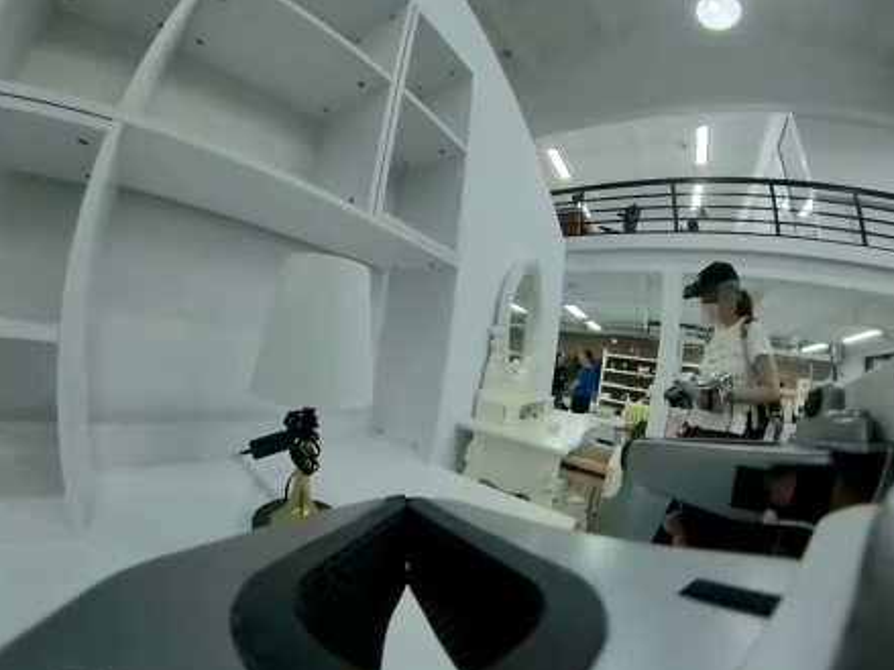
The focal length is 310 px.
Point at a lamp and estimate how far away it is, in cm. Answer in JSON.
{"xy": [316, 345], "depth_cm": 33.0}
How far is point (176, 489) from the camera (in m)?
0.42
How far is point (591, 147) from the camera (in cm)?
426.2
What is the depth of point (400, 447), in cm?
83.7
